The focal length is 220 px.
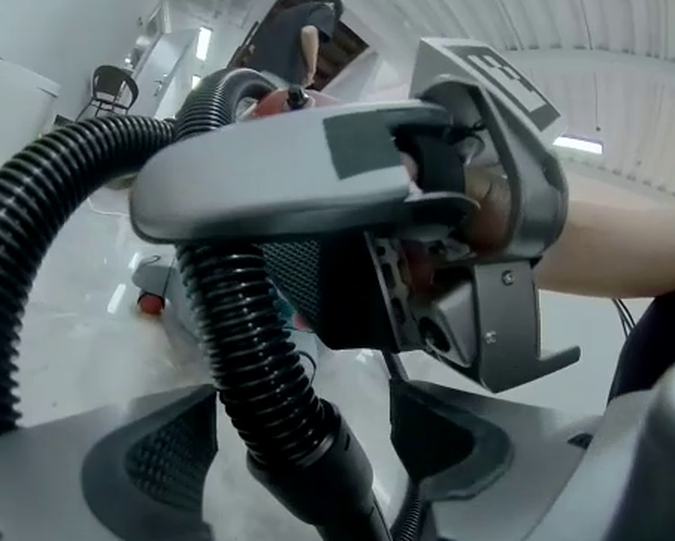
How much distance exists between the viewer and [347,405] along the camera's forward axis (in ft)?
1.386

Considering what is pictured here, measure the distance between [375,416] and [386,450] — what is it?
0.083 m

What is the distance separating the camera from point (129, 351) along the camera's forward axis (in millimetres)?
227

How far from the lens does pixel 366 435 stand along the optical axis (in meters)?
0.367

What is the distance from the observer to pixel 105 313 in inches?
9.81

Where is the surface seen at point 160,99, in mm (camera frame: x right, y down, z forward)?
(-2311, -2392, 2072)

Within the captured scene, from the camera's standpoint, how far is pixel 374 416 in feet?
1.403

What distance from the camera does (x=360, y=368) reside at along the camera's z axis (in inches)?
22.98

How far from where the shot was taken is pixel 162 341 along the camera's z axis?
28.2 cm

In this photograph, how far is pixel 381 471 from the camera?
30.0cm

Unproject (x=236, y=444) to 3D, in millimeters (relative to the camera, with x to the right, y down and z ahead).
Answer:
(-121, 222, 224)

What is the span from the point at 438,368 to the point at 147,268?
93.0cm

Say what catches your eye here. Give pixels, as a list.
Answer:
- hose [262,354]
